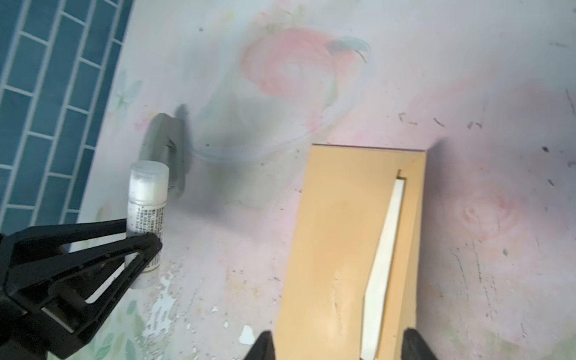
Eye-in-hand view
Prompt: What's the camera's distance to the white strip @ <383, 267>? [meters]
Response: 0.214 m.

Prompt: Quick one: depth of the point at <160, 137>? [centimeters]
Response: 40.6 cm.

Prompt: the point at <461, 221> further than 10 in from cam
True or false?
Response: False.

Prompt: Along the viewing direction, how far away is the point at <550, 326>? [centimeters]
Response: 14.5 cm.

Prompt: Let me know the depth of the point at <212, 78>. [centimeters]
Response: 41.3 cm.

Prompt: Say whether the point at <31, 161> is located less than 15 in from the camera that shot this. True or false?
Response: False.

